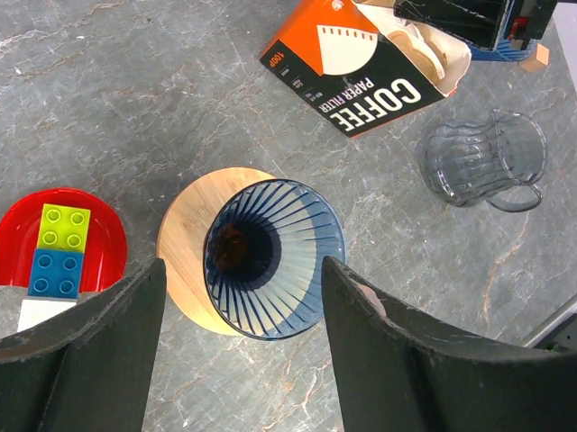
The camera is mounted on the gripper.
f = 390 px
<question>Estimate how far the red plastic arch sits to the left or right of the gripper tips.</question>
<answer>Left 16.8 centimetres</answer>
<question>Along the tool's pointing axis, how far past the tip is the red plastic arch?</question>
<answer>9.4 centimetres</answer>
